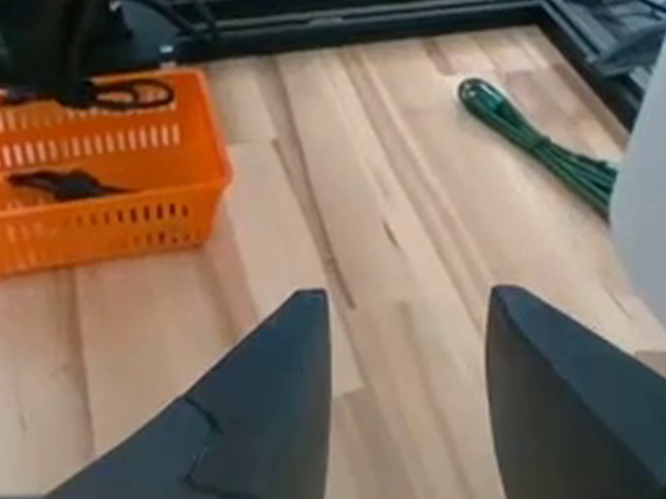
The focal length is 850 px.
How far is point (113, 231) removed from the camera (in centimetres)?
46.2

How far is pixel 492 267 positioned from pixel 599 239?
0.250 ft

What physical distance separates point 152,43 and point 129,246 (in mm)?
177

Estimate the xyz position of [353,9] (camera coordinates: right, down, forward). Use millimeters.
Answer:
(17, -196, 676)

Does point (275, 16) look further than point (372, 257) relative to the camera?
Yes

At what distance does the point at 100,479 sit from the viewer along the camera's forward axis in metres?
0.062

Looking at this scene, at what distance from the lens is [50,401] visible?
1.377ft

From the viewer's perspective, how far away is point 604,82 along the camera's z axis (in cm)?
62.5

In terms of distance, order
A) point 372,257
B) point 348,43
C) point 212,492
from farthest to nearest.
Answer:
point 348,43 → point 372,257 → point 212,492

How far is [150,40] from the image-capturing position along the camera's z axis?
582 millimetres

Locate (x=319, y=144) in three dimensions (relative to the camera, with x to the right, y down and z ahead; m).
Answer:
(-0.009, -0.071, 0.571)

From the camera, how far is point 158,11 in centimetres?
61.7

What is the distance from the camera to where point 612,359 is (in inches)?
3.31

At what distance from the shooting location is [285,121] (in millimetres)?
587

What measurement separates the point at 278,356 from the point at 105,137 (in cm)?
47.7

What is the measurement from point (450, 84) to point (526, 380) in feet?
1.843

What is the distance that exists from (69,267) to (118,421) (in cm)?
10.8

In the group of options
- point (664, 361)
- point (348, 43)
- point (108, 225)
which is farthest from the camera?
point (348, 43)

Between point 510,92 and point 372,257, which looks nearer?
point 372,257

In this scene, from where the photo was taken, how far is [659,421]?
0.233ft

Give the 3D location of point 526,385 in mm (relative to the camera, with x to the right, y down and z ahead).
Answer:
(20, 14, 90)

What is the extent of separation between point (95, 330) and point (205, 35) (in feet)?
0.886
